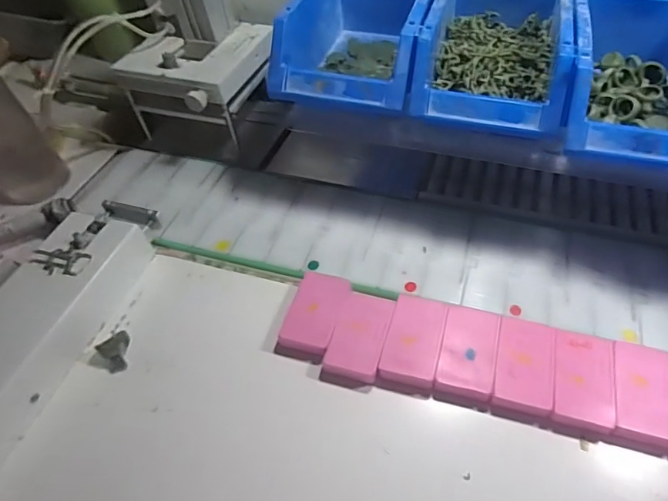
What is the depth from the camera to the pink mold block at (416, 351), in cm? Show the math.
Edge pixels: (422, 298), (403, 390)
True span across the line of sight: about 8.0 cm
Apparent span = sqrt((422 - 403)^2 + (390 - 298)^2) = 94 px
Focal length: about 470 px
Distance from the camera = focal length * true span / apparent span = 470 * 8.0 / 94 = 40.0 cm
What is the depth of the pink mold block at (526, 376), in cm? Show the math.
Edge pixels: (531, 322), (519, 420)
True span across the line of sight: about 8.0 cm
Apparent span = sqrt((531 - 519)^2 + (420 - 322)^2) = 99 px
Distance from the camera = focal length * true span / apparent span = 470 * 8.0 / 99 = 38.0 cm
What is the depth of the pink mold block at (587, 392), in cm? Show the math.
Edge pixels: (586, 334), (581, 436)
True span across the line of sight: about 8.0 cm
Apparent span = sqrt((586 - 581)^2 + (436 - 334)^2) = 102 px
Distance from the camera = focal length * true span / apparent span = 470 * 8.0 / 102 = 36.9 cm
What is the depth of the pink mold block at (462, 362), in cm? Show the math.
Edge pixels: (478, 309), (460, 404)
True span across the line of sight: about 7.9 cm
Apparent span = sqrt((478 - 460)^2 + (404 - 309)^2) = 97 px
Distance from the camera = focal length * true span / apparent span = 470 * 7.9 / 97 = 38.3 cm
